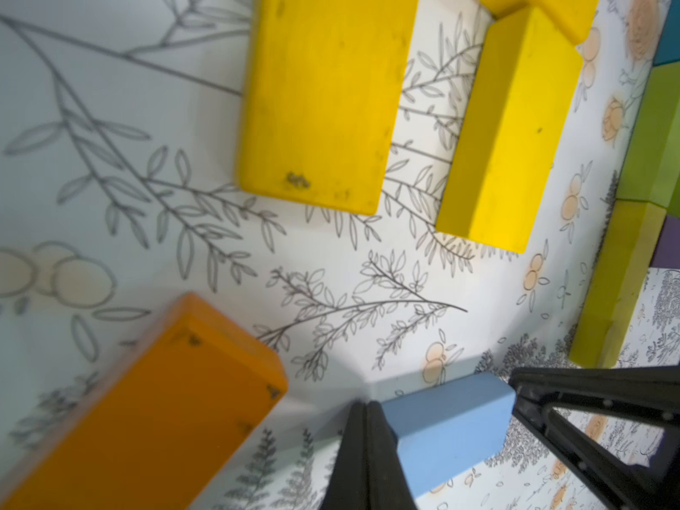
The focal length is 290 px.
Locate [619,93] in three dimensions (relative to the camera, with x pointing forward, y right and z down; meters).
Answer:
(0.122, 0.129, -0.070)

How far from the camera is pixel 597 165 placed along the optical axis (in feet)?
0.42

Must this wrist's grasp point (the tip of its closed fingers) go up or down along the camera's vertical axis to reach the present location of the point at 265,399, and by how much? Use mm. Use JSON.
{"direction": "up", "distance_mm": 20}

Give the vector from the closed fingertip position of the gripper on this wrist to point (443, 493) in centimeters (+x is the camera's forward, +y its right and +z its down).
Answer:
(3.7, 4.2, 5.5)

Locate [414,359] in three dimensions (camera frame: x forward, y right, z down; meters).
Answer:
(0.102, 0.027, 0.035)

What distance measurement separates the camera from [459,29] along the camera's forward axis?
0.08 metres

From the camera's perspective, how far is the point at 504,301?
0.12 m

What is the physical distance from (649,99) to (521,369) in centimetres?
13.8

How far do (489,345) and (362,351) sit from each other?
0.07 meters

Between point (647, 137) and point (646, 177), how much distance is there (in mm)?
18

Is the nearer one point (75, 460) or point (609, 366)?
point (75, 460)

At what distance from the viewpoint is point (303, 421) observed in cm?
8.8

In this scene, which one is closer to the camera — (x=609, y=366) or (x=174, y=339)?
(x=174, y=339)

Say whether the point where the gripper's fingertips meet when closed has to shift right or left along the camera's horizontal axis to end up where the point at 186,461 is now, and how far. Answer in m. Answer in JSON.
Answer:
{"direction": "left", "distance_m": 0.038}

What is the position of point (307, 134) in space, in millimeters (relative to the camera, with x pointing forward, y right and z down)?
(55, -6, -21)

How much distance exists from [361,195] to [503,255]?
0.08 metres

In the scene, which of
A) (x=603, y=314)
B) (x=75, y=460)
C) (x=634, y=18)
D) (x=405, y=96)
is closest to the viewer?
(x=75, y=460)

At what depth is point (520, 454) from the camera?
16.1cm

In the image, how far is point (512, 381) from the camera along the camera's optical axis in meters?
0.12

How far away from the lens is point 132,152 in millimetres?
56

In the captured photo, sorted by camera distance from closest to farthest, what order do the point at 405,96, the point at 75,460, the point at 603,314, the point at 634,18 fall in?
the point at 75,460
the point at 405,96
the point at 634,18
the point at 603,314

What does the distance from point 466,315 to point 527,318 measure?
4.4 cm

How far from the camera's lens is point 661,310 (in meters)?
0.22

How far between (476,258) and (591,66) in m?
0.09

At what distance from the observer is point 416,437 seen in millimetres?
90

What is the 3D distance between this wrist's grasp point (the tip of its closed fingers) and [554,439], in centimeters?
9.1

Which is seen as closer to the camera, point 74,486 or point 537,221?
point 74,486
